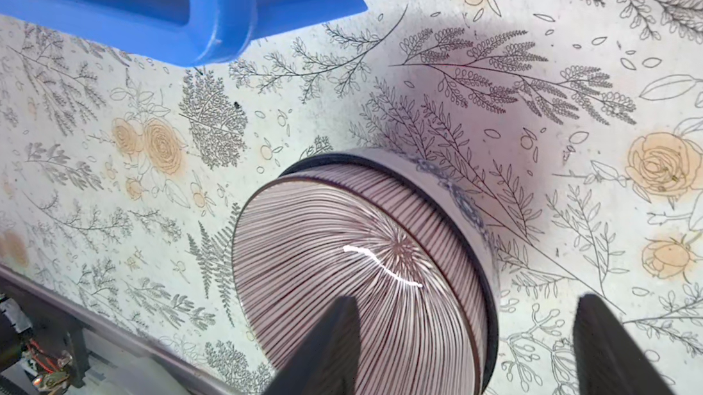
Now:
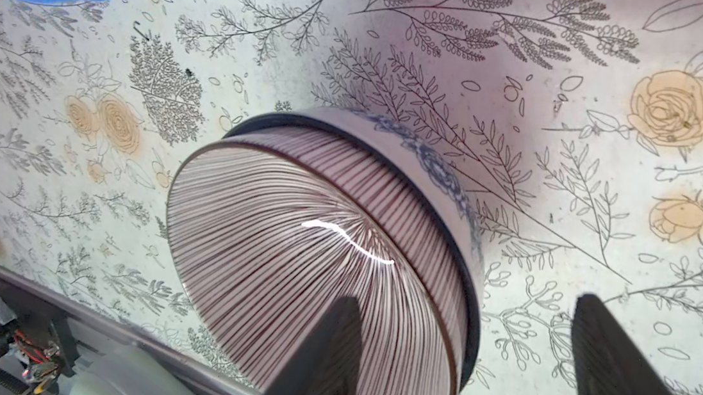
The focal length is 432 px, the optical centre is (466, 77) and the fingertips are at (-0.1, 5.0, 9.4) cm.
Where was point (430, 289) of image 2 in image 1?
[463, 308]
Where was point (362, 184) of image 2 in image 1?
[411, 217]
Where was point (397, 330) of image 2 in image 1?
[419, 345]
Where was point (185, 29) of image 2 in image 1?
[238, 68]
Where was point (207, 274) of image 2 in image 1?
[257, 288]
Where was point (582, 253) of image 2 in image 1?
[583, 285]
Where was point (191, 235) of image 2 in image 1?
[248, 253]
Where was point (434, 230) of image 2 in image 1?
[465, 259]
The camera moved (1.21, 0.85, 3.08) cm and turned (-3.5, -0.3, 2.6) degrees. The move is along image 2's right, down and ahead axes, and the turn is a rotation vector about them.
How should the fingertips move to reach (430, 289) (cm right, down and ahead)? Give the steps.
Match in image 1: (463, 308)
Lens distortion: small
Without the rotation = (463, 308) rotated by (3.5, 0.3, -2.6) degrees = (475, 275)
Parallax in x = 475 - 430 = 45 px
Pixels from centre = 475 - 466 = 9 px
Depth = (focal length * move right - pixels from centre * move ahead) / parallax = (432 * 1.21 - 9 * 3.08) / 45 = (522.72 - 27.72) / 45 = 495 / 45 = 11.0 cm
Right of the camera: about -0.9 cm
Down from the camera: about 5.0 cm
From the fingertips = (right, down, depth) - fingertips = (-0.9, 5.0, 11.0) - (-0.1, 5.0, 9.4) = (-0.8, 0.0, 1.6) cm
Would the fingertips close on that exact spot? maybe
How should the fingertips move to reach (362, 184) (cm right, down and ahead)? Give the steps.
Match in image 1: (411, 217)
Lens distortion: small
Without the rotation = (411, 217) rotated by (3.5, 0.3, -2.6) degrees = (420, 191)
Parallax in x = 420 - 362 = 58 px
Pixels from centre = 420 - 466 = -46 px
Depth = (focal length * move right - pixels from centre * move ahead) / parallax = (432 * 1.21 - (-46) * 3.08) / 58 = (522.72 - (-141.68)) / 58 = 664.4 / 58 = 11.5 cm
Right of the camera: about -2.8 cm
Down from the camera: about 2.6 cm
From the fingertips = (right, down, depth) - fingertips = (-2.8, 2.6, 11.5) - (-0.1, 5.0, 9.4) = (-2.7, -2.4, 2.1) cm
Would the fingertips close on that exact spot? no
